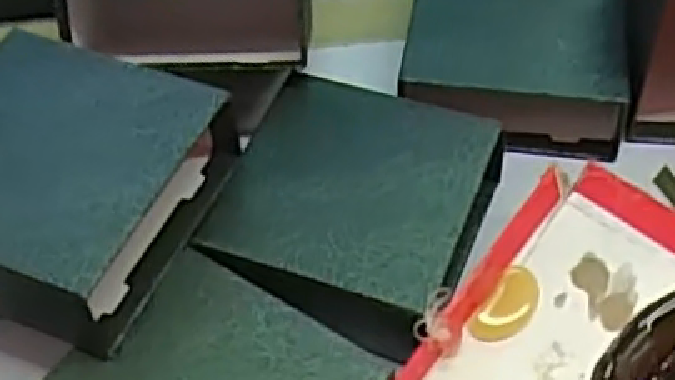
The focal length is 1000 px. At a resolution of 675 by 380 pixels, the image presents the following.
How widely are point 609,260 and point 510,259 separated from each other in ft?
0.127

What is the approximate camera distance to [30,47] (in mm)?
372

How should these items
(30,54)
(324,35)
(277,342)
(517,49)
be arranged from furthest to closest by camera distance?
(324,35), (517,49), (30,54), (277,342)

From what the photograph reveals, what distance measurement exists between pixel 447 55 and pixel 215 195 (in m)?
0.114

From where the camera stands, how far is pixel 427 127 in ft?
1.252

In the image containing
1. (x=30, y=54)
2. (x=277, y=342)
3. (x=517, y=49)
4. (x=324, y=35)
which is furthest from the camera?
(x=324, y=35)

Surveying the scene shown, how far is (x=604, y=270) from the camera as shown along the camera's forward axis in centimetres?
36.2

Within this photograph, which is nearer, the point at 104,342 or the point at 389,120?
the point at 104,342

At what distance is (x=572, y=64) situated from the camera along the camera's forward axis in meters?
0.405

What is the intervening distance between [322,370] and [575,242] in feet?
0.363

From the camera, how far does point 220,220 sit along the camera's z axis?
0.363 m

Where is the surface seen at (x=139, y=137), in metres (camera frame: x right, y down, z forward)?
(-0.065, -0.017, 0.338)

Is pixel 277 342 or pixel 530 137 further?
pixel 530 137

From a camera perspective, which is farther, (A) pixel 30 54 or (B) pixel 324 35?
(B) pixel 324 35

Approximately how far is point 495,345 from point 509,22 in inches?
5.78

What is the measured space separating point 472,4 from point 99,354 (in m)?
0.214

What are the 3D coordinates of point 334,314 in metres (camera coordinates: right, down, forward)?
(-0.001, 0.042, 0.336)

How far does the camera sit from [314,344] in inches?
12.93

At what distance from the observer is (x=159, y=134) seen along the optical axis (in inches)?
13.37

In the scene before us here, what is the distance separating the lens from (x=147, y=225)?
14.04 inches

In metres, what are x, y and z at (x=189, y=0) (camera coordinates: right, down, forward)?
(-0.066, -0.085, 0.455)

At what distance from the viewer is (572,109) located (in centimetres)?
42.2

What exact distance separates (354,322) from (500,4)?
0.558 feet
